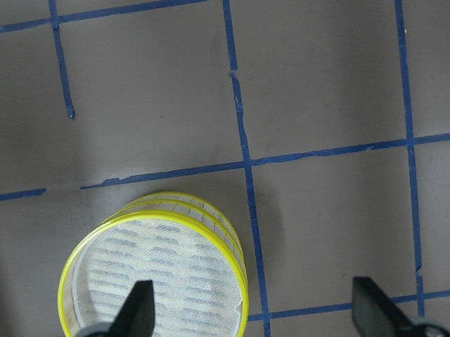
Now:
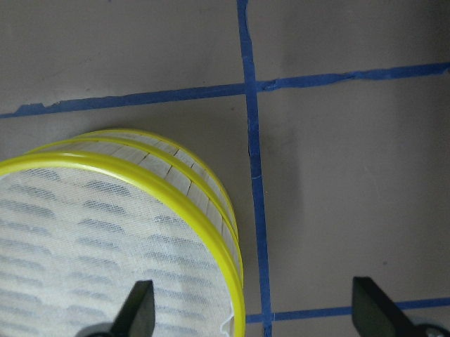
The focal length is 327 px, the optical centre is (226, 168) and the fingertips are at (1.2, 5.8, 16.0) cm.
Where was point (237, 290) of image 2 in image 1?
[244, 286]
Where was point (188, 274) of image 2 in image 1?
[214, 278]
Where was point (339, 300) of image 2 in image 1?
[315, 302]
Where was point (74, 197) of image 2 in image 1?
[149, 235]
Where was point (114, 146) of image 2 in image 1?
[172, 205]
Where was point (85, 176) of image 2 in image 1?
[156, 222]
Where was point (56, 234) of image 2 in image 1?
[138, 257]
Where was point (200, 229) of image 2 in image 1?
[222, 249]
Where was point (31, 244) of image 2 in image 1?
[123, 263]
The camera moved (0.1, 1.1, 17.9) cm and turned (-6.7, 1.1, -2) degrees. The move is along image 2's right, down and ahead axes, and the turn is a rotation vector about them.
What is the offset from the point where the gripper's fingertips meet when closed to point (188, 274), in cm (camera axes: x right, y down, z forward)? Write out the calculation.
Same point in image 1: (214, 278)
Lens distortion: small
With the camera's turn undone = (214, 278) rotated by (6.7, -1.1, 2) degrees = (205, 236)
Disparity in y = 236 − 274 = -38 px
Pixels from centre = 236 − 168 = 68 px
Depth = (focal length × move down − pixels from centre × move ahead) ÷ disparity = (327 × 1.1 − 68 × 17.9) ÷ (-38) = (359.7 − 1217.2) ÷ (-38) = -857.5 ÷ (-38) = 22.6 cm
Right of the camera = (x − centre x) × depth ÷ focal length = (188 − 226) × 22.6 ÷ 327 = -2.6 cm
Down from the camera = (y − centre y) × depth ÷ focal length = (274 − 168) × 22.6 ÷ 327 = 7.3 cm
From the fingertips = (right, down, depth) − fingertips = (-2.6, 7.3, 22.6) − (1.2, 5.8, 16.0) = (-3.8, 1.5, 6.6) cm
If I closed now, would that point be between the fingertips? no
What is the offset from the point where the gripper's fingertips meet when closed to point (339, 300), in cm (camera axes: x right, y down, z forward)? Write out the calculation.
Same point in image 1: (315, 302)
Lens distortion: small
With the camera's turn undone = (315, 302) rotated by (6.7, -1.1, 2) degrees = (301, 261)
Disparity in y = 261 − 300 = -39 px
Pixels from centre = 261 − 168 = 93 px
Depth = (focal length × move down − pixels from centre × move ahead) ÷ disparity = (327 × 1.1 − 93 × 17.9) ÷ (-39) = (359.7 − 1664.7) ÷ (-39) = -1305 ÷ (-39) = 33.5 cm
Right of the camera = (x − centre x) × depth ÷ focal length = (339 − 226) × 33.5 ÷ 327 = 11.6 cm
Down from the camera = (y − centre y) × depth ÷ focal length = (300 − 168) × 33.5 ÷ 327 = 13.5 cm
From the fingertips = (right, down, depth) − fingertips = (11.6, 13.5, 33.5) − (1.2, 5.8, 16.0) = (10.4, 7.7, 17.5) cm
If I closed now, would that point be between the fingertips? no
